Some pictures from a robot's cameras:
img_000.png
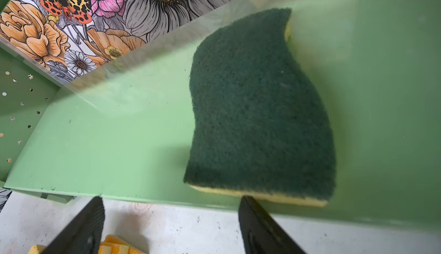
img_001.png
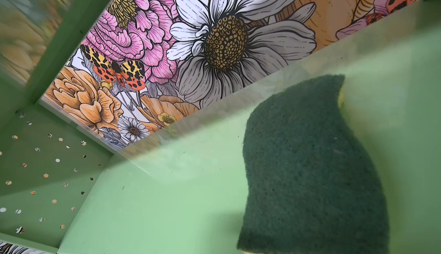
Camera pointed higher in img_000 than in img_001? no
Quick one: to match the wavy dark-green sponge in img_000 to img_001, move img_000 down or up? down
